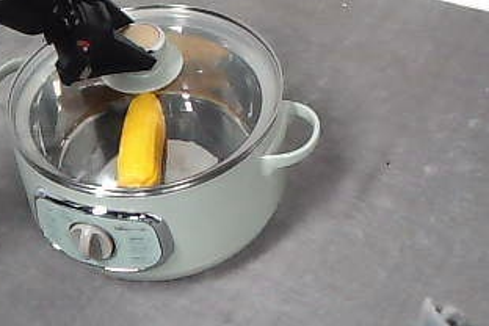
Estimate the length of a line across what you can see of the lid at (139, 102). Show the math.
Real size ≈ 22.9 cm
Edges: (16, 136), (278, 65)
Size in the image = √((278 − 16)² + (136 − 65)²) = 271 px
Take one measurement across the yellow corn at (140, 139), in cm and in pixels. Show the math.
Real size ≈ 4.1 cm
Edges: (121, 138), (165, 142)
Size in the image = √((165 − 121)² + (142 − 138)²) = 44 px
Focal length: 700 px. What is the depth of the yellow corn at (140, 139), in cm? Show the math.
Depth = focal length × real size ÷ size in the image = 700 × 4.1 ÷ 44 = 65.2 cm
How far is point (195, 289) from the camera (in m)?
0.632
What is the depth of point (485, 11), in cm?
84.9
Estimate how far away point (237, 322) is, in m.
0.607
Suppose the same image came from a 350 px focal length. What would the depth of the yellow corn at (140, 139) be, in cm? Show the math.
Depth = focal length × real size ÷ size in the image = 350 × 4.1 ÷ 44 = 32.6 cm
